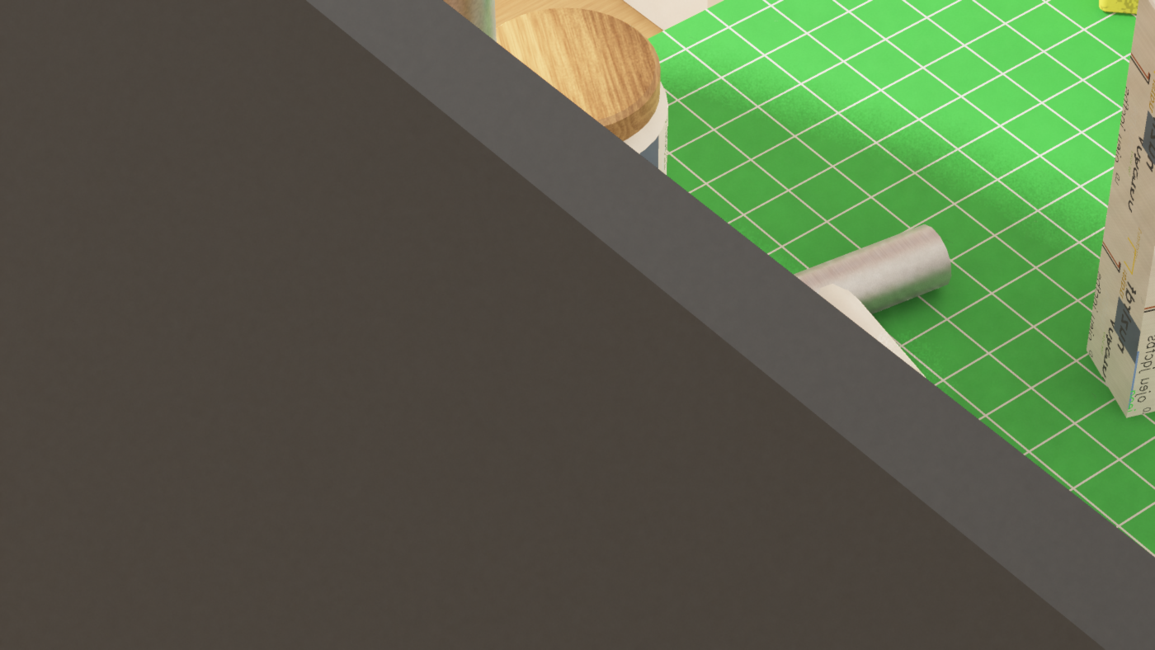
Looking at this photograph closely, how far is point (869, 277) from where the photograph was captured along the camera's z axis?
1.320 meters

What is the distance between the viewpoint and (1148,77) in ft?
3.948

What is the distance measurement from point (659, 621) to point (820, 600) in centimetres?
6.1

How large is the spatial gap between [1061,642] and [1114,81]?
37.30 inches

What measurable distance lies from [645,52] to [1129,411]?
0.794 feet

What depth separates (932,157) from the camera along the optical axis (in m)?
1.407

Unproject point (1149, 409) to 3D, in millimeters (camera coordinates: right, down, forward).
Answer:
(225, 33, 1297)

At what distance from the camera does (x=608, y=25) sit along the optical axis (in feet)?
4.087

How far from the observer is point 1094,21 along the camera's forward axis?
57.98 inches

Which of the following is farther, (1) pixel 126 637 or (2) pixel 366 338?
(1) pixel 126 637

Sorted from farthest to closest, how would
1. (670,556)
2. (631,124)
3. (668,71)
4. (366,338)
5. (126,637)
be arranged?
(668,71) > (631,124) > (126,637) > (366,338) > (670,556)

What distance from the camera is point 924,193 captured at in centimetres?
139.1

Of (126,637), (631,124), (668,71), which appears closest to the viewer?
(126,637)

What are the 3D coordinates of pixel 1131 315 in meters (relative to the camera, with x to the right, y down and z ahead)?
(0.213, -0.004, 1.268)

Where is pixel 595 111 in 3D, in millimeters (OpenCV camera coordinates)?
(7, -78, 1210)

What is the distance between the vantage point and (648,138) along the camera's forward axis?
4.027ft

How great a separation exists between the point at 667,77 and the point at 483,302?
826 millimetres

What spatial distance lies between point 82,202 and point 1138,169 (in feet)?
1.858

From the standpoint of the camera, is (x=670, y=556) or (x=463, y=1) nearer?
(x=670, y=556)

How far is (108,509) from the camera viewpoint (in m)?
0.854

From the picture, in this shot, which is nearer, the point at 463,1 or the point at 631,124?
the point at 463,1

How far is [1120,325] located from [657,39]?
0.284m

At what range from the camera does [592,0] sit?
9.203 feet
